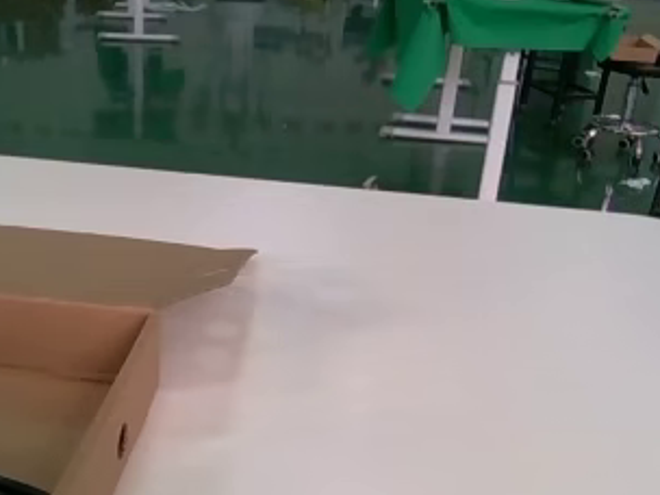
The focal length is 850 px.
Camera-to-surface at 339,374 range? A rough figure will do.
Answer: 0.6 m
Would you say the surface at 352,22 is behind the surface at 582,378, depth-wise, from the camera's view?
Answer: yep
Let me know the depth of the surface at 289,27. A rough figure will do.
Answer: 6.0 m
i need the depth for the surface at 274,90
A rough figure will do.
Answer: 4.5 m
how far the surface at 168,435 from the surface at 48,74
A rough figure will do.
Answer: 4.3 m
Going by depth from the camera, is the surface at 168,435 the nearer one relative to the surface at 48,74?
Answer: yep
